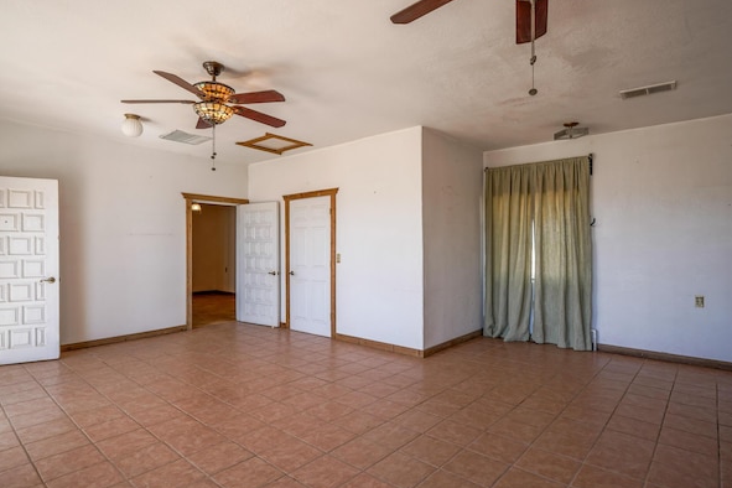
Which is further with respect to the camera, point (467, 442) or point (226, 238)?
point (226, 238)

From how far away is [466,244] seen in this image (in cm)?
575

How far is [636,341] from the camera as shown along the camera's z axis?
16.1 ft

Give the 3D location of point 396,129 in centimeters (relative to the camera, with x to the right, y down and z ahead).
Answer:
(40, -145, 502)

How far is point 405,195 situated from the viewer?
197 inches

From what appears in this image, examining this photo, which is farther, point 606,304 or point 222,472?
point 606,304

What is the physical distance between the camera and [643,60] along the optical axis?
3.12 metres

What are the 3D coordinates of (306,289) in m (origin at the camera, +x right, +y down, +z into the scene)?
(-0.94, 0.72, 6.25)

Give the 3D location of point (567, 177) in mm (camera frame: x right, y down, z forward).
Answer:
(2753, -901, 5338)

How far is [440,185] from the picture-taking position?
17.1ft

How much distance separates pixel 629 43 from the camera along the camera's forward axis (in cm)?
288

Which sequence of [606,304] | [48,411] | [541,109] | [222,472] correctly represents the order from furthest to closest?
[606,304] > [541,109] > [48,411] > [222,472]

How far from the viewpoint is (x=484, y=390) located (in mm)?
3733

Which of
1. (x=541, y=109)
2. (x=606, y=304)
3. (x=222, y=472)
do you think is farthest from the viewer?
(x=606, y=304)

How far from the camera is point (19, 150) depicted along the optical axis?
194 inches

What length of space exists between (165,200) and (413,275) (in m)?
4.05

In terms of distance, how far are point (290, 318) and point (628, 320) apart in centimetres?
487

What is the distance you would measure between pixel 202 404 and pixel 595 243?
5.02 metres

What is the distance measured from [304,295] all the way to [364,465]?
397cm

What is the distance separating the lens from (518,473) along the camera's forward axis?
93.8 inches

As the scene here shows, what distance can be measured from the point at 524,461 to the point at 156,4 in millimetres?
3685

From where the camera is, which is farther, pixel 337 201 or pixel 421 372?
pixel 337 201

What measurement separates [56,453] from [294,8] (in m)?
3.30
